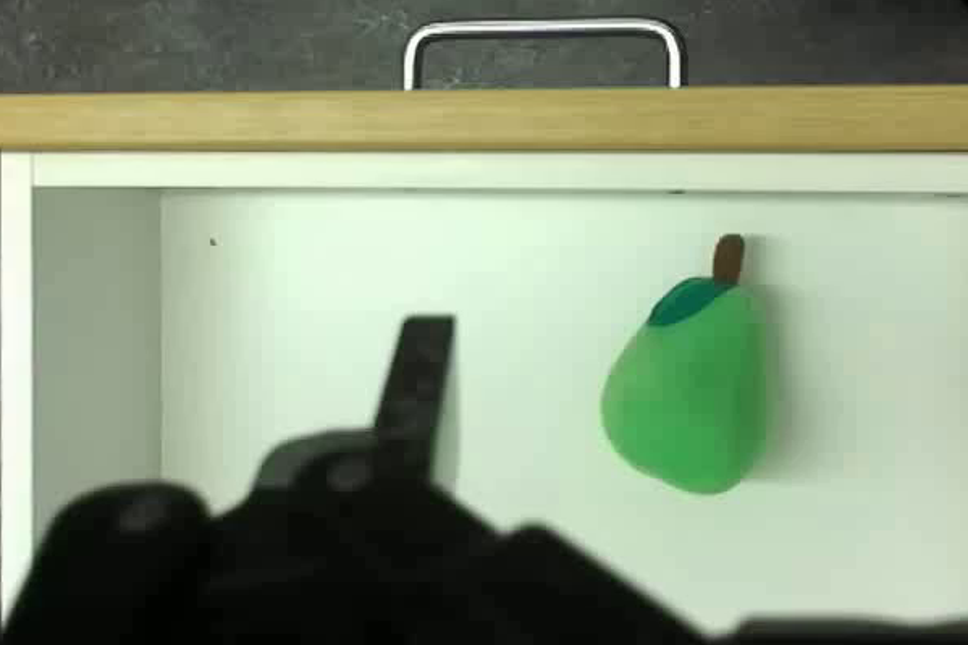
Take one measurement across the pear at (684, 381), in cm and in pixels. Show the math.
Real span ≈ 7.4 cm
Edge pixels: (684, 280), (684, 490)
Apparent span = 490 - 280 = 210 px
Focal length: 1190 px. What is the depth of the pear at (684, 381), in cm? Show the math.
Depth = focal length × real span / apparent span = 1190 × 7.4 / 210 = 41.9 cm
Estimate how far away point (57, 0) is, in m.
1.342
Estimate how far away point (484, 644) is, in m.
0.088
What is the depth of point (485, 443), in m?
0.507
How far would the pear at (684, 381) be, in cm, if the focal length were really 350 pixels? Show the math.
Depth = focal length × real span / apparent span = 350 × 7.4 / 210 = 12.3 cm
